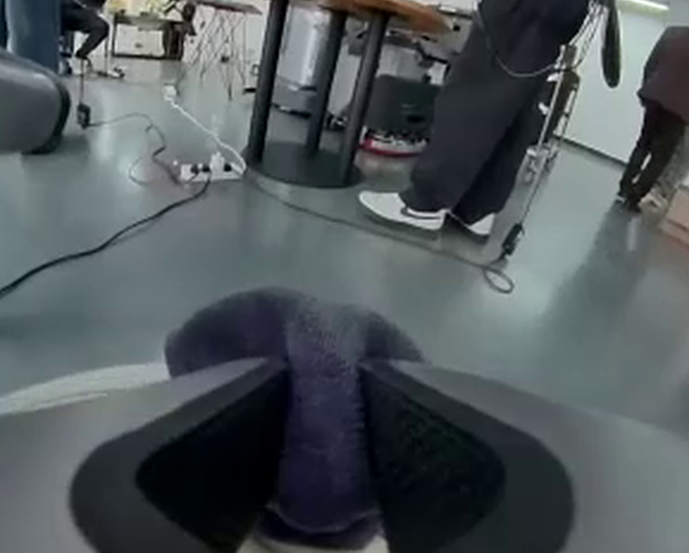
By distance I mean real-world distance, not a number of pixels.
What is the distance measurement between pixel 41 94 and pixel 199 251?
85.1 centimetres

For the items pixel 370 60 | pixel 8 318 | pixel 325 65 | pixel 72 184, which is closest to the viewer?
pixel 8 318

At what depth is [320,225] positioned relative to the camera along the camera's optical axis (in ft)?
3.72

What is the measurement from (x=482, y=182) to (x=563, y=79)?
135.5cm

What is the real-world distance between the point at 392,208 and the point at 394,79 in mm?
965

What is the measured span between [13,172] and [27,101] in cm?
132.9

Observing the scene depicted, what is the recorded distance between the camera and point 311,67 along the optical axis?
2121mm

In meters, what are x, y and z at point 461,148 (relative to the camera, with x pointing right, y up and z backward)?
(0.366, 0.379, -1.035)

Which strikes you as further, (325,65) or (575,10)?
(325,65)

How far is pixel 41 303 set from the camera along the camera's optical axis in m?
0.59

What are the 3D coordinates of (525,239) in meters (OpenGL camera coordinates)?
(0.744, 0.126, -1.409)

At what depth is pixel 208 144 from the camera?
4.927ft

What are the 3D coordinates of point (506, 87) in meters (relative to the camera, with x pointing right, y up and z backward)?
(0.482, 0.522, -0.896)

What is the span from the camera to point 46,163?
3.283ft

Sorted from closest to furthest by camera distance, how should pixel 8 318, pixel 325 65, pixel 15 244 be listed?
pixel 8 318
pixel 15 244
pixel 325 65

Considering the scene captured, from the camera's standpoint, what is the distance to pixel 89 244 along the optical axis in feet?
2.51

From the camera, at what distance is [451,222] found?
4.534 feet

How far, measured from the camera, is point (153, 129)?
1509mm

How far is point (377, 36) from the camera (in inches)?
44.31

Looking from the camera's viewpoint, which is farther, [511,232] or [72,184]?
[511,232]

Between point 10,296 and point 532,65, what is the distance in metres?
1.40

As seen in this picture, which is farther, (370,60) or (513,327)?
(370,60)

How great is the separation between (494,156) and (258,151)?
37.23 inches
